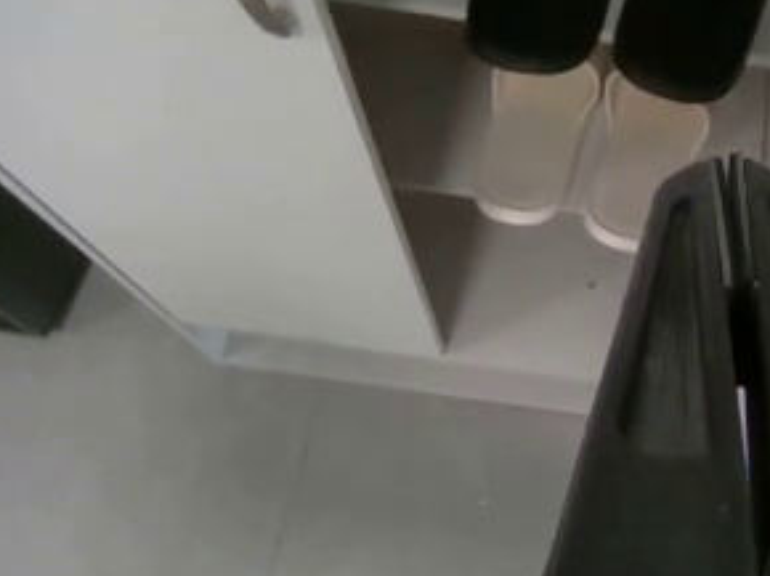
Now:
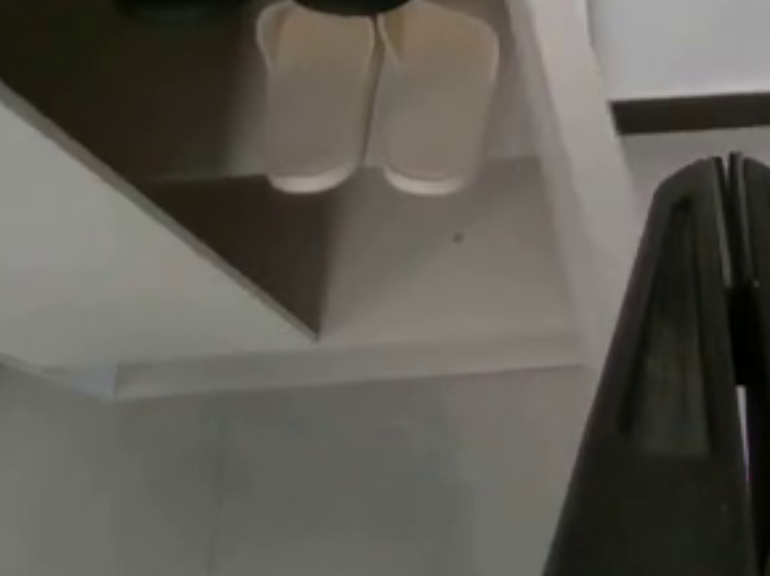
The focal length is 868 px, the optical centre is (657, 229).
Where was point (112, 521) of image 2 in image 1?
[192, 481]
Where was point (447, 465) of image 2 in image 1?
[520, 495]
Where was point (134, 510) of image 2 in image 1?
[215, 475]
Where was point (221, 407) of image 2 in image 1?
[318, 393]
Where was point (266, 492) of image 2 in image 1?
[344, 484]
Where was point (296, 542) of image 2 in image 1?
[363, 539]
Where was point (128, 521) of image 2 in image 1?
[207, 484]
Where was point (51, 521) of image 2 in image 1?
[135, 468]
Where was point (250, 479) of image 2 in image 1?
[332, 468]
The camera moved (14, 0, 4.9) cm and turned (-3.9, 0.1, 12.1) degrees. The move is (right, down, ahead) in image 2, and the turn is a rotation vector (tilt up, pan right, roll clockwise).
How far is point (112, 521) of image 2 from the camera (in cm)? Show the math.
In image 1: (192, 481)
Lens distortion: small
Without the rotation = (192, 481) rotated by (3.9, -0.1, -12.1) degrees = (256, 508)
Shift in x = 256 − 112 = 144 px
Pixels from centre = 256 − 657 = -401 px
Depth = (focal length × move right − pixels from centre × move ahead) ÷ shift = (868 × 14 − (-401) × 4.9) ÷ 144 = (12152 − (-1964.9)) ÷ 144 = 14116.9 ÷ 144 = 98.0 cm
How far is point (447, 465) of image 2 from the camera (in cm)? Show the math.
In image 1: (520, 495)
Lens distortion: small
Without the rotation = (520, 495) rotated by (3.9, -0.1, -12.1) degrees = (573, 454)
Shift in x = 573 − 447 = 126 px
Pixels from centre = 573 − 657 = -84 px
Depth = (focal length × move right − pixels from centre × move ahead) ÷ shift = (868 × 14 − (-84) × 4.9) ÷ 126 = (12152 − (-411.6)) ÷ 126 = 12563.6 ÷ 126 = 99.7 cm
